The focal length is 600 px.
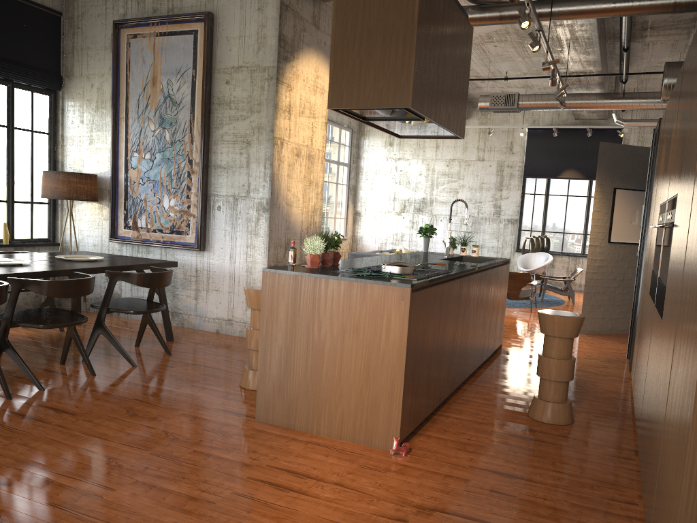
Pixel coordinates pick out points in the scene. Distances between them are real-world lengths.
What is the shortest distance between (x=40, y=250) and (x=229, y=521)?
712 centimetres

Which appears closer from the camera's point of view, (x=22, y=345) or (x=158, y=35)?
(x=22, y=345)

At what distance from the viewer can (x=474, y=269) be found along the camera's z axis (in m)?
6.21

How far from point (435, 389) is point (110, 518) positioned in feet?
9.46

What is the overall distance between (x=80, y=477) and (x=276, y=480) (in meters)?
1.21

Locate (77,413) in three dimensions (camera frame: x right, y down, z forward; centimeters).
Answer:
(-218, 107, 486)

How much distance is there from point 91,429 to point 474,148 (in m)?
15.2

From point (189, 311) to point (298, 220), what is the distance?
6.52 ft

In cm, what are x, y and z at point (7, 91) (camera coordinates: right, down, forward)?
(-473, -263, 838)

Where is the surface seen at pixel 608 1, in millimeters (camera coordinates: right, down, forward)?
(3027, -3254, 7033)

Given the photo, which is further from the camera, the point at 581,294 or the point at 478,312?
the point at 581,294

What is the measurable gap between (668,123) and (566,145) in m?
11.8

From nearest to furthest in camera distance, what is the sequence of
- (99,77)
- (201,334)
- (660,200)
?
(660,200) → (201,334) → (99,77)

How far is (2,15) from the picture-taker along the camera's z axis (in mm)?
8110

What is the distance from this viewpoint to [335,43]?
4.48 metres

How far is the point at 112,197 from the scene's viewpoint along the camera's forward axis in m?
8.70

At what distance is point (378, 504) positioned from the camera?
366cm

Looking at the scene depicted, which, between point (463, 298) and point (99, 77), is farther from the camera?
point (99, 77)

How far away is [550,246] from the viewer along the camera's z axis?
54.5 feet

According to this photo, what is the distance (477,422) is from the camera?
5258 millimetres

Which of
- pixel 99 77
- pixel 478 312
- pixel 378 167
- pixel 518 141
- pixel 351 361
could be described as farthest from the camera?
pixel 378 167

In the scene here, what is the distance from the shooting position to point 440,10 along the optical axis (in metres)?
4.66

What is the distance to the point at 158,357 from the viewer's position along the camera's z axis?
675 cm
